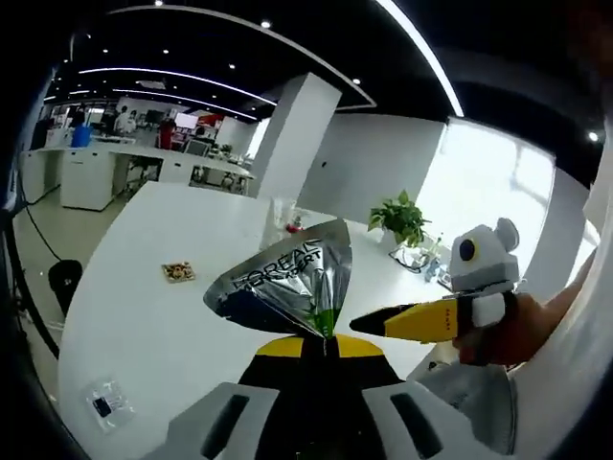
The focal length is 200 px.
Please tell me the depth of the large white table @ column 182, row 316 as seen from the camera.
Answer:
9.9 in
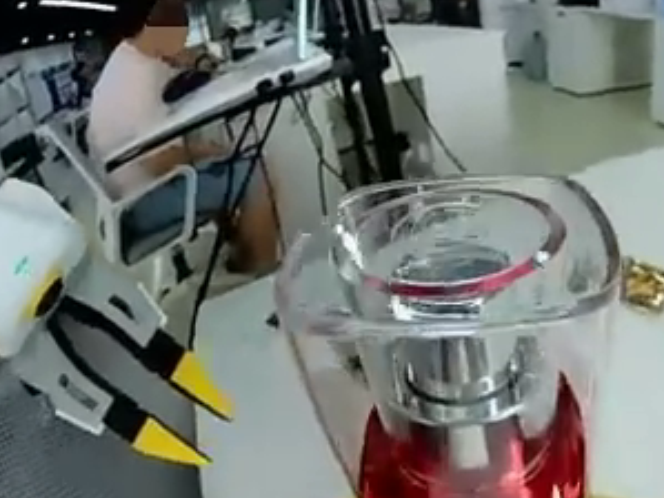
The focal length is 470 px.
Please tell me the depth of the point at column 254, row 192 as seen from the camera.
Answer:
62.8 in
